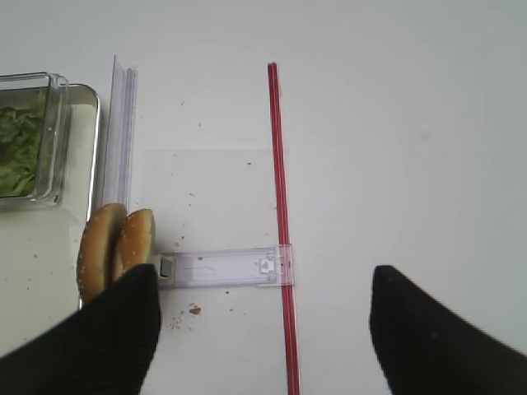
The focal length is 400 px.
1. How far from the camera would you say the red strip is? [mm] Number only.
375
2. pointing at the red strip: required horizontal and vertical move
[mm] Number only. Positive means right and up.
(+23, -164)
